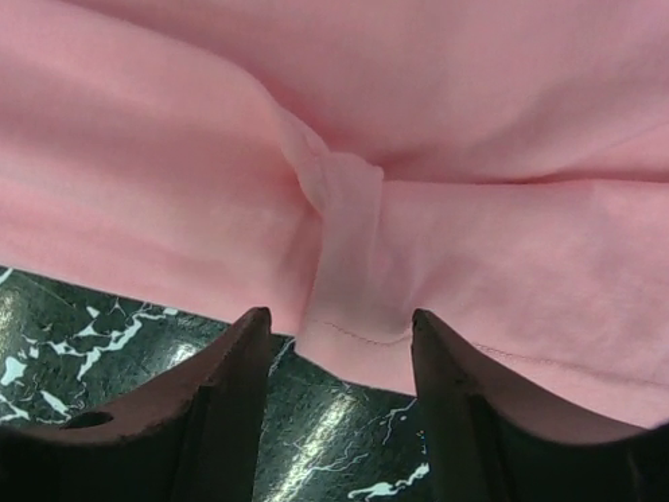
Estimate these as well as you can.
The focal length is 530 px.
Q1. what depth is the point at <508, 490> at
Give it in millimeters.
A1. 63 millimetres from the camera.

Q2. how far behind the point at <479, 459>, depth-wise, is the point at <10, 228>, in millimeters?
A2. 82 millimetres more distance.

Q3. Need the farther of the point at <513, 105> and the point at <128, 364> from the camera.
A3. The point at <128, 364> is the farther one.

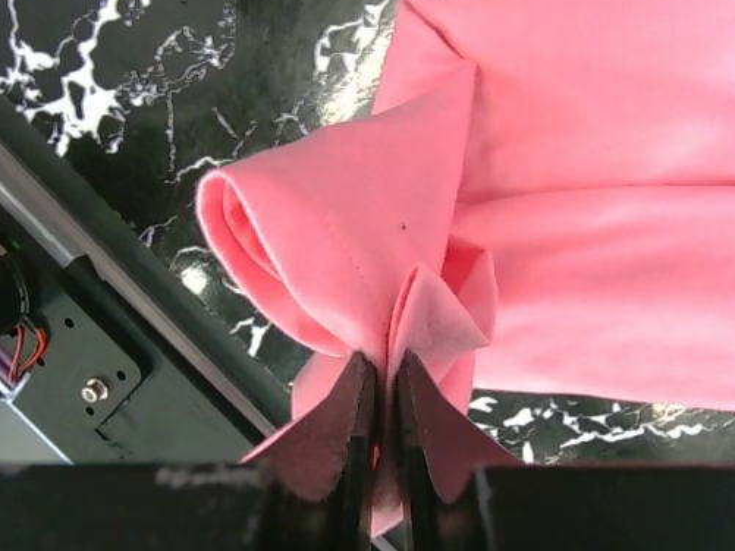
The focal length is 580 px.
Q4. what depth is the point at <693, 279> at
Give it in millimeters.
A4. 203 millimetres from the camera.

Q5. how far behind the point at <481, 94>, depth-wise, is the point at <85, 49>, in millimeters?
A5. 58 millimetres more distance.

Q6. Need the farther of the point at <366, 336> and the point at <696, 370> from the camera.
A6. The point at <696, 370> is the farther one.

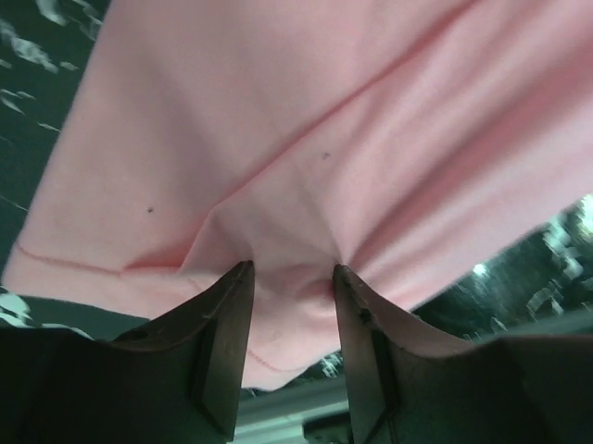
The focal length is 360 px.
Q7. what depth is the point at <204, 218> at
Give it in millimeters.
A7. 137 millimetres from the camera.

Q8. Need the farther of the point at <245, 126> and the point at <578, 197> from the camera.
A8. The point at <578, 197> is the farther one.

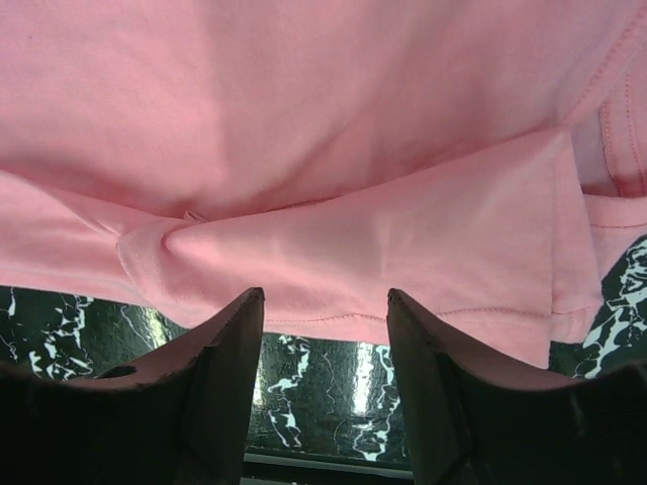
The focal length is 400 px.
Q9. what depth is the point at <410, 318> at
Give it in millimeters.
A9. 111 millimetres from the camera.

